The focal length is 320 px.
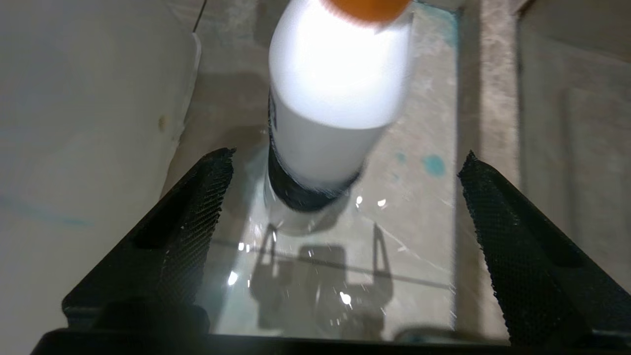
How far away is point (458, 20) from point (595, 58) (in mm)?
210

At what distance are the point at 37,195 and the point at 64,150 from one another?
0.031m

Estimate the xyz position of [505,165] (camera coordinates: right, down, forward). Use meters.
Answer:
(0.205, -0.011, 0.339)

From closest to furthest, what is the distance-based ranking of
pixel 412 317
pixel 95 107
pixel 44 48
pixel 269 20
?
pixel 44 48 → pixel 95 107 → pixel 412 317 → pixel 269 20

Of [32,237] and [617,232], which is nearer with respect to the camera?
[32,237]

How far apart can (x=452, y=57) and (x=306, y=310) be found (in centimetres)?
38.2

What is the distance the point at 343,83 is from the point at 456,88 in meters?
0.374

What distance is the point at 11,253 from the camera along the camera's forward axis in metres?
0.175

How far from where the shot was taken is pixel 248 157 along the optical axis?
35.8 centimetres

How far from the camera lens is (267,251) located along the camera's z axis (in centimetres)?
33.3

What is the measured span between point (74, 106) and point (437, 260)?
0.354m

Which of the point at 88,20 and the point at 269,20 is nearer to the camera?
the point at 88,20

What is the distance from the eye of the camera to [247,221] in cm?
33.9

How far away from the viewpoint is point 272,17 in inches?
16.13

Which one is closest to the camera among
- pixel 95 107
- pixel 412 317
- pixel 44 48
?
pixel 44 48

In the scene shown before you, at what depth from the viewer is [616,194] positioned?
0.389 meters

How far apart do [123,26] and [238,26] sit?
19.5 centimetres

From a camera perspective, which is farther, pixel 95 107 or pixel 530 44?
pixel 530 44

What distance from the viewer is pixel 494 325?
0.959 feet

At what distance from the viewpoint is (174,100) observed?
324 millimetres

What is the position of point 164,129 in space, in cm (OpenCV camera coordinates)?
(-15.2, -4.7, 31.6)

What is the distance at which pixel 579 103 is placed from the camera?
0.429 meters

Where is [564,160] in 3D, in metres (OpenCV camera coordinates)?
(0.319, -0.020, 0.398)
